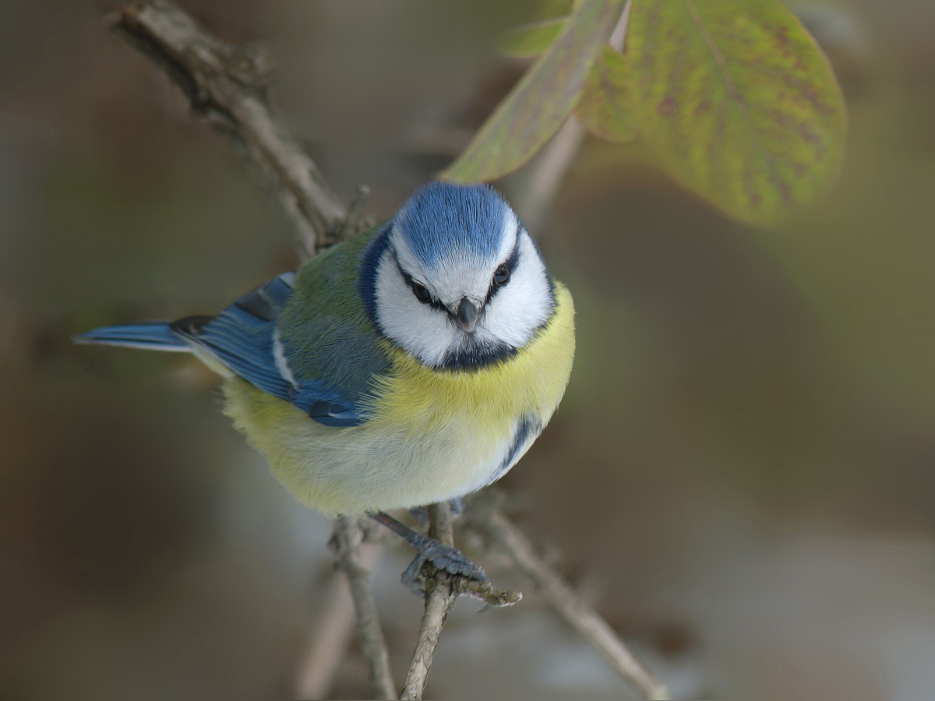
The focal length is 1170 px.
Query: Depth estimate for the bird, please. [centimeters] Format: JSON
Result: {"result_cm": 21.6}
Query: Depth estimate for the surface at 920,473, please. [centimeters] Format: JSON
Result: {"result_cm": 29.5}
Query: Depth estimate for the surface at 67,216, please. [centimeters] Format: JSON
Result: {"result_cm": 28.6}
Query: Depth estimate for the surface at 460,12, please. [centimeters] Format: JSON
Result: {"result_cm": 27.4}
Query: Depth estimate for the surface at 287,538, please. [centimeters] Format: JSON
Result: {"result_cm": 29.1}
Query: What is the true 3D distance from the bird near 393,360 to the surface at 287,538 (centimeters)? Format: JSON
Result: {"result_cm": 9.3}
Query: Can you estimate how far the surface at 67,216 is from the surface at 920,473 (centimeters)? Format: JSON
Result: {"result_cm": 22.2}
